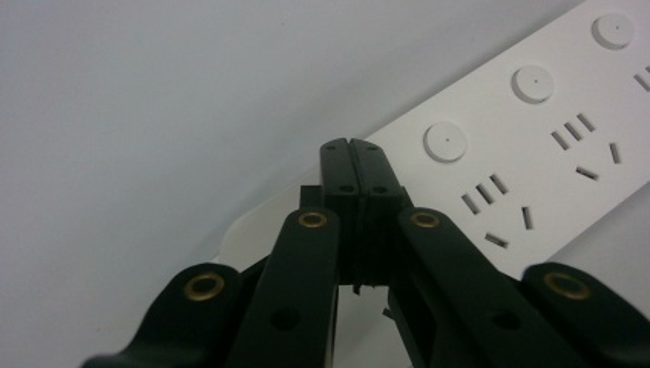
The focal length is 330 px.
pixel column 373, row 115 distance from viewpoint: 15.3 cm.
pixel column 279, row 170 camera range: 14.5 cm.
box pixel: No box in this image.
